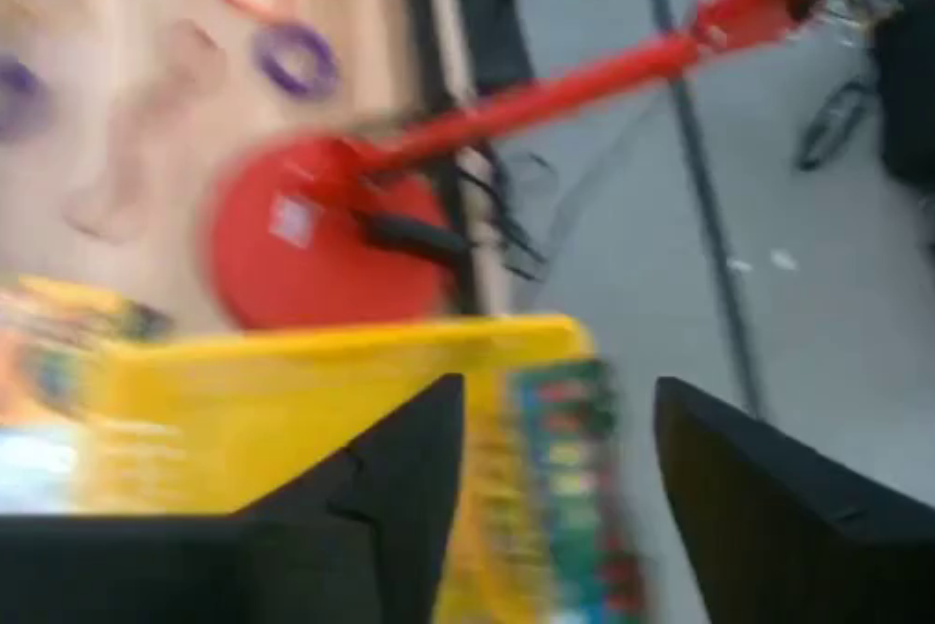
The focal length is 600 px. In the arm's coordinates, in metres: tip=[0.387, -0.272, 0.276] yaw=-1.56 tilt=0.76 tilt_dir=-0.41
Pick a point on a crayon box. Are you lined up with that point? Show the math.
Crayon box: pixel (567, 473)
Where the gripper would land if lowered straight down: (366, 463)
Offset right in the image ~ 0.021 m
Offset up in the image ~ -0.012 m
Image right, in the arm's axes = (cos(yaw), sin(yaw)) = (cos(-1.56), sin(-1.56)) = (0.011, -1.000)
Image up, in the arm's axes = (-sin(yaw), cos(yaw)) = (1.000, 0.011)
Move = offset right * image right + offset up * image up = 0.021 * (0.011, -1.000) + (-0.012) * (1.000, 0.011) = (-0.012, -0.021) m
Goal = tip + move = (0.387, -0.272) + (-0.012, -0.021) = (0.375, -0.293) m
Distance to move = sqrt((-0.012)**2 + (-0.021)**2) = 0.024 m
Lined up (within 0.02 m)? 0.024 >= 0.02, so no
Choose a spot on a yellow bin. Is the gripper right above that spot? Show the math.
Yellow bin: pixel (264, 423)
Where the gripper would land if lowered straight down: (366, 463)
Offset right in the image ~ -0.056 m
Offset up in the image ~ 0.007 m
Image right, in the arm's axes = (cos(yaw), sin(yaw)) = (cos(-1.56), sin(-1.56)) = (0.011, -1.000)
Image up, in the arm's axes = (-sin(yaw), cos(yaw)) = (1.000, 0.011)
Move = offset right * image right + offset up * image up = -0.056 * (0.011, -1.000) + 0.007 * (1.000, 0.011) = (0.006, 0.056) m
Goal = tip + move = (0.387, -0.272) + (0.006, 0.056) = (0.393, -0.216) m
Distance to move = sqrt(0.006**2 + 0.056**2) = 0.056 m
Lined up (within 0.02 m)? 0.056 >= 0.02, so no
